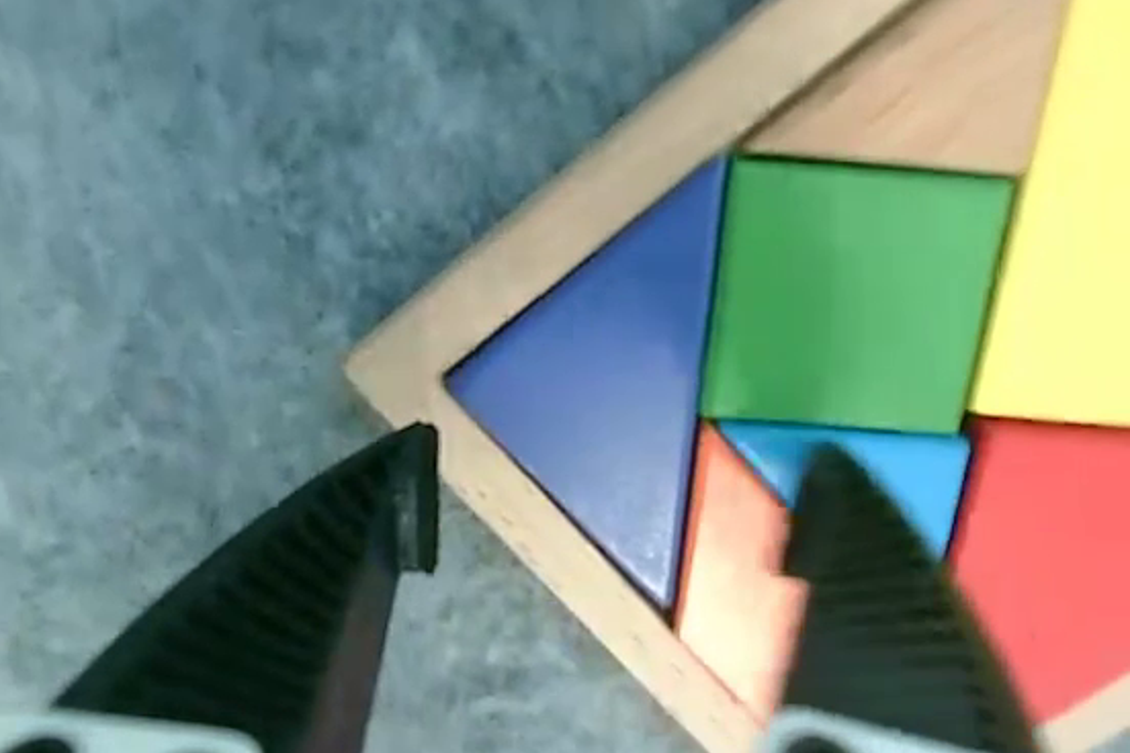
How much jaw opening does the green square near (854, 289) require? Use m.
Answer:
0.035 m
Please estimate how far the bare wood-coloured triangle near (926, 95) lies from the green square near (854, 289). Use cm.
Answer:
2.6 cm
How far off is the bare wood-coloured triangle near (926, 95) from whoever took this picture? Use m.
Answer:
0.114 m
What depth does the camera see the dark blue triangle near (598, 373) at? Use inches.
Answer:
4.9 in
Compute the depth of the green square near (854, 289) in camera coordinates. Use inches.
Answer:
4.7 in
